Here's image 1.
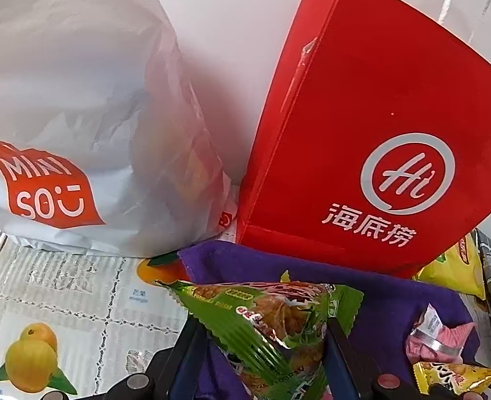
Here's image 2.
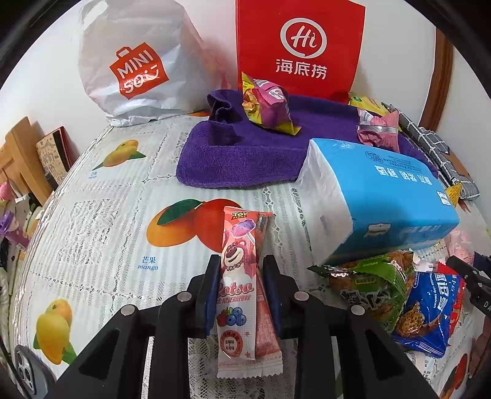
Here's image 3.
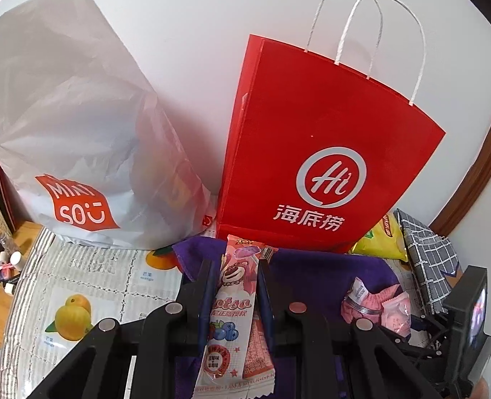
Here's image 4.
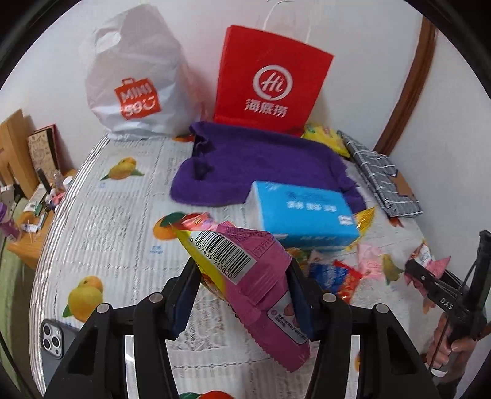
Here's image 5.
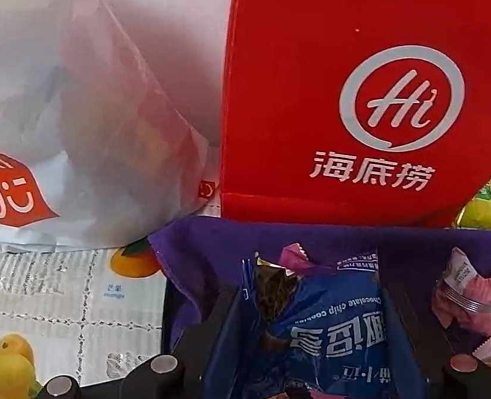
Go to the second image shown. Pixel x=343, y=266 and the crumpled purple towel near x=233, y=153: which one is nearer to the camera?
Pixel x=343, y=266 is closer to the camera.
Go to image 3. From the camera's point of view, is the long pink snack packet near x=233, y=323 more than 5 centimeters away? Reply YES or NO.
YES
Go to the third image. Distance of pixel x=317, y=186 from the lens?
23.7 centimeters or so.
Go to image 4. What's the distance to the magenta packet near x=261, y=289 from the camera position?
Estimated at 8.7 centimeters.
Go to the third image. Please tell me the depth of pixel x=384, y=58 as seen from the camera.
Maybe 23.9 centimeters.
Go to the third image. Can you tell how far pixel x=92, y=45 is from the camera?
About 9.7 centimeters from the camera.
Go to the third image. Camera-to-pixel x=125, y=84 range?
13.7 centimeters or so.
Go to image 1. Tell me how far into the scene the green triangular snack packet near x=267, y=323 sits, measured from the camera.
About 9.0 centimeters from the camera.
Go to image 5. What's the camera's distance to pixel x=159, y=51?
Maybe 30.7 centimeters.
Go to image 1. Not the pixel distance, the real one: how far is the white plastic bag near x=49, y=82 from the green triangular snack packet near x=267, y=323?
I get 14.4 centimeters.
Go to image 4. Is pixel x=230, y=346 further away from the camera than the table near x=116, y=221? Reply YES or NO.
NO
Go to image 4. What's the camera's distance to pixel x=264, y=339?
8.1 centimeters.
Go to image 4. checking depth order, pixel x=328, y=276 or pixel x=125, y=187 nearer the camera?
The closer one is pixel x=328, y=276.
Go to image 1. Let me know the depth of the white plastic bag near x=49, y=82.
I'd estimate 11.3 centimeters.
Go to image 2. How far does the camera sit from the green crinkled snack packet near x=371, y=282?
Maybe 7.8 centimeters.
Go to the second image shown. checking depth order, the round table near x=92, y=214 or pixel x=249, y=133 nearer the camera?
It looks like the round table near x=92, y=214 is nearer.
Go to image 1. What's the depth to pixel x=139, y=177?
That's 17.9 centimeters.
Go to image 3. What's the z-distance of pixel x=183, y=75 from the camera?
25.7 centimeters from the camera.
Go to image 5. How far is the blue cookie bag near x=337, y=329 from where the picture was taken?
Roughly 10.4 centimeters.
